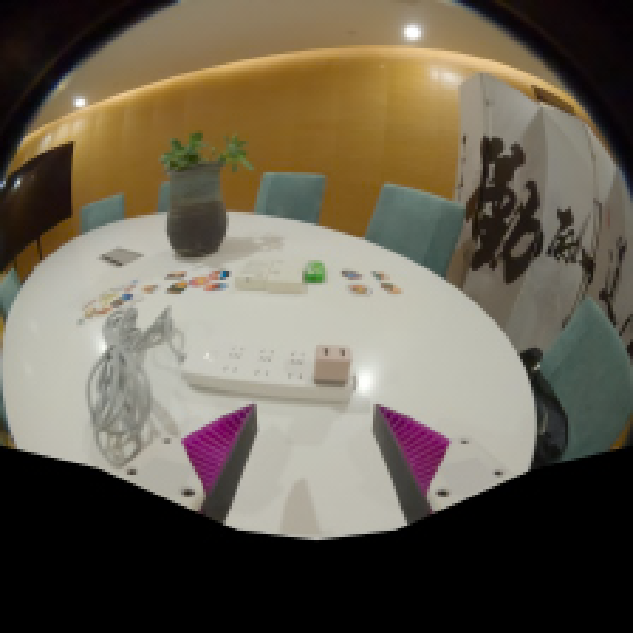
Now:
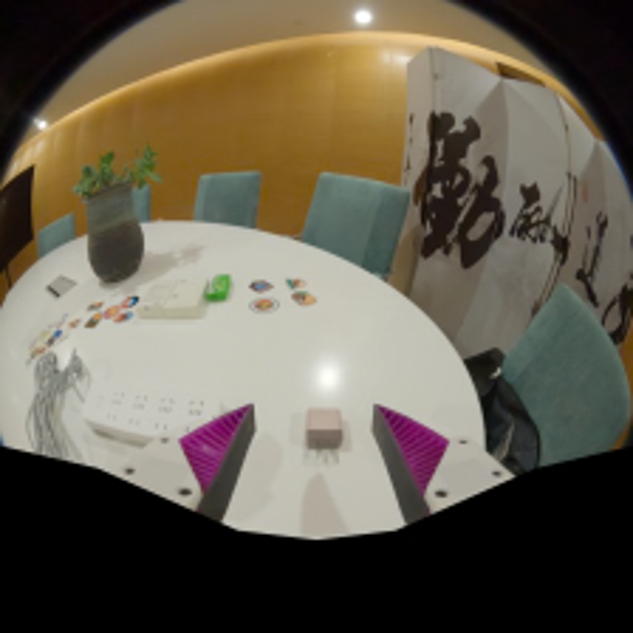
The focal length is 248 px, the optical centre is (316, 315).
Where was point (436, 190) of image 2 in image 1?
[487, 209]
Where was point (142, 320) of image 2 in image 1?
[239, 291]
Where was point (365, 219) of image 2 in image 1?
[426, 229]
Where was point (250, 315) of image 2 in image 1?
[348, 296]
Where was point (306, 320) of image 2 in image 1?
[397, 305]
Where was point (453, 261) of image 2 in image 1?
[497, 276]
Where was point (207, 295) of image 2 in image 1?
[307, 275]
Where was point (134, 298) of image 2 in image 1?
[223, 272]
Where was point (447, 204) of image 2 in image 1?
[496, 223]
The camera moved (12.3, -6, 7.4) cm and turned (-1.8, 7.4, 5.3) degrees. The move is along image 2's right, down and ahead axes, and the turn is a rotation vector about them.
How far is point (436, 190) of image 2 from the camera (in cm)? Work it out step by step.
Same point in image 1: (487, 209)
Lens distortion: too large to triangulate
Estimated depth ≈ 90.7 cm
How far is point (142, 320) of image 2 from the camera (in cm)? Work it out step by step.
Same point in image 1: (239, 291)
Lens distortion: too large to triangulate
Estimated depth ≈ 41.9 cm
